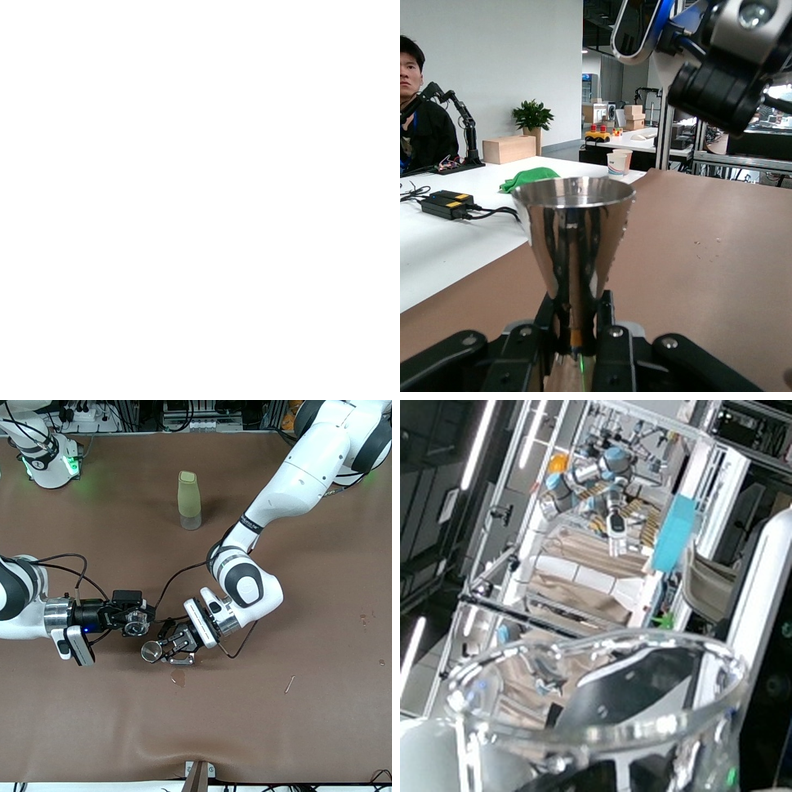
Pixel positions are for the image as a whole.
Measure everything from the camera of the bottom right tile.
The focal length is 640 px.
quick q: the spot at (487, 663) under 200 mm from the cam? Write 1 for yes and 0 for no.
1
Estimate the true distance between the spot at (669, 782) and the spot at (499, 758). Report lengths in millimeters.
Around 26 mm.
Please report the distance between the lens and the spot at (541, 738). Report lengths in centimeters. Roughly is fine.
Around 10 cm.
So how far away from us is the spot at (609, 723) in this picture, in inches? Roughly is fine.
Around 5 in.
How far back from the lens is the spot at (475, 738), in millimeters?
Around 103 mm.
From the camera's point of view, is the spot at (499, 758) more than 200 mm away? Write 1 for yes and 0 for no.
0
